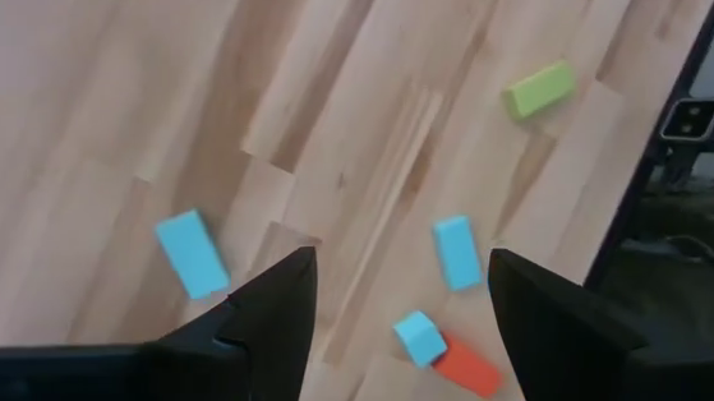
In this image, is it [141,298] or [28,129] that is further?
[141,298]

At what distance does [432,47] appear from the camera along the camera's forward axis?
0.341m

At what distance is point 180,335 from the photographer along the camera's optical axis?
6.5 cm

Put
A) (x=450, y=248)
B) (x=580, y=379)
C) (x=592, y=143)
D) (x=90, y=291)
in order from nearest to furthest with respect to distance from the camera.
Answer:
(x=580, y=379) → (x=90, y=291) → (x=450, y=248) → (x=592, y=143)

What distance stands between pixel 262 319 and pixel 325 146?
270 mm

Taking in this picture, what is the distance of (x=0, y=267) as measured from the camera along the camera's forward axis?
0.288 m

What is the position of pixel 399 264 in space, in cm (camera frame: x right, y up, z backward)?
(3.8, -5.7, -36.3)

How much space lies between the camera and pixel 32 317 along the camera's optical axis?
29.7 centimetres

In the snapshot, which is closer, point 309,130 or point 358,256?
point 309,130

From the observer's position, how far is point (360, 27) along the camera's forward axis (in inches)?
12.77

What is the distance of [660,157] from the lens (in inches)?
15.97

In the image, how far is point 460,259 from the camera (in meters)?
0.363

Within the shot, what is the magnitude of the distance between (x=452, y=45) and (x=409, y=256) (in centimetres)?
18.5

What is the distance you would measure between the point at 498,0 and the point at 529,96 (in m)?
0.087

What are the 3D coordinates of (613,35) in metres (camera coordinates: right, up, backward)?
(0.248, 0.160, -0.383)

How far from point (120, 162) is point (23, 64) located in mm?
82

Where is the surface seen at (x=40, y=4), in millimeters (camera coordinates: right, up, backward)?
(-202, 125, -271)

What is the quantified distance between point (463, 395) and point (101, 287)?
0.329m

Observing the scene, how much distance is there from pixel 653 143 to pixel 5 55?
1.799 feet

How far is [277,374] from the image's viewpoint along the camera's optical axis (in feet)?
0.250

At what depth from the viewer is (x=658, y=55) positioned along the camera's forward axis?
0.400 metres

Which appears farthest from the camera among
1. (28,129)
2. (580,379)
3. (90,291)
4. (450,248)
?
(450,248)
